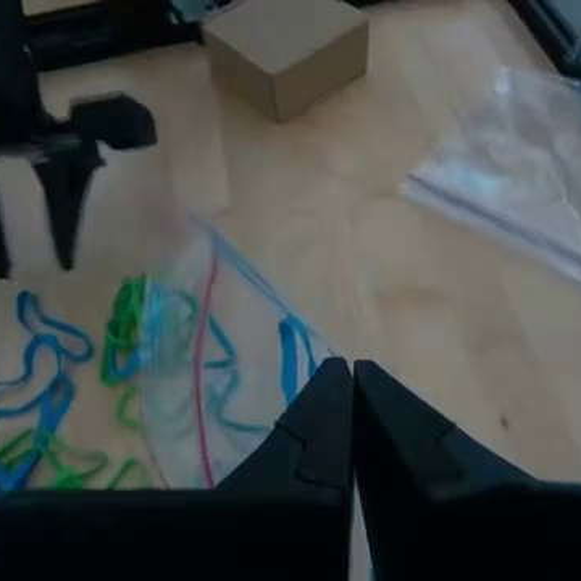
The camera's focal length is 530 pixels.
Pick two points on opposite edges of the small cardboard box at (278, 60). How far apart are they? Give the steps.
Physical size: about 13.9 cm
Endpoints: (210, 60), (367, 60)
Size in the image = 367 - 210 = 157 px
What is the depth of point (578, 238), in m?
0.36
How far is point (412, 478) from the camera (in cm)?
6.0
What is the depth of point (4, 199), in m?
0.44
